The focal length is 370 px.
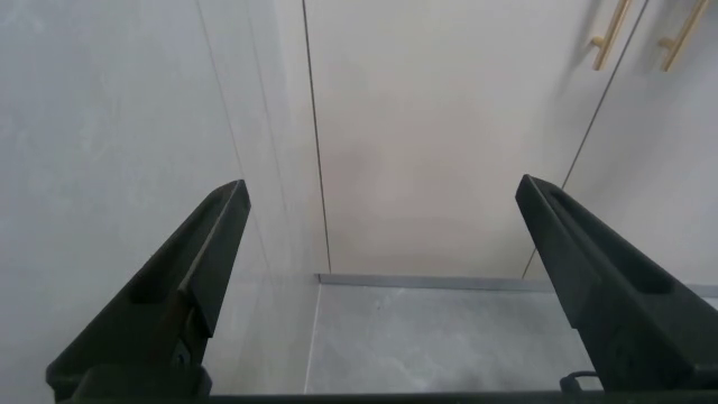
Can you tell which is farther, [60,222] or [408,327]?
[408,327]

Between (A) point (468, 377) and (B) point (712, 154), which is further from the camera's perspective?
(A) point (468, 377)

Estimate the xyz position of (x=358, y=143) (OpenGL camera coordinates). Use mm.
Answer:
(0, 95, -558)

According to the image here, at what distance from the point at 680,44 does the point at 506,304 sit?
1.893ft

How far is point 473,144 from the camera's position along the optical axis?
1.824ft

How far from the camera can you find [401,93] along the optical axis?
1.660ft

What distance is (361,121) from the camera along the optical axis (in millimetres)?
535

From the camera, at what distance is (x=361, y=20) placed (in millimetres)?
445

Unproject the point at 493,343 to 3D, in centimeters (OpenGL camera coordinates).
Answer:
(28.2, -29.1, -76.0)

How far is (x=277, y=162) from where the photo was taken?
44.5cm

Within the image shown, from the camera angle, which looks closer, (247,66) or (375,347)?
(247,66)

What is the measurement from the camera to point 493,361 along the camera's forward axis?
0.73m

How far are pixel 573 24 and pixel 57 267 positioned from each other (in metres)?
0.55

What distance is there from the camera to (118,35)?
0.539ft

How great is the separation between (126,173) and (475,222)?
0.59m

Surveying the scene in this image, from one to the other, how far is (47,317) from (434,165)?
0.52 metres

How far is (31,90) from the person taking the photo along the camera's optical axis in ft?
0.41

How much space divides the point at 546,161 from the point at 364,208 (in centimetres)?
30.6

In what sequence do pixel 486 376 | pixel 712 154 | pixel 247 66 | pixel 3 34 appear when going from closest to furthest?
pixel 3 34
pixel 247 66
pixel 712 154
pixel 486 376

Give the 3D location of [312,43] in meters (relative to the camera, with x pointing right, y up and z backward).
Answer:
(-0.059, 0.208, -0.465)

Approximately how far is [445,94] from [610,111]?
0.24 m

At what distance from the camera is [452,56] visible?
47.2 cm

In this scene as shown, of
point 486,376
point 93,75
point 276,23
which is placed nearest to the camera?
point 93,75
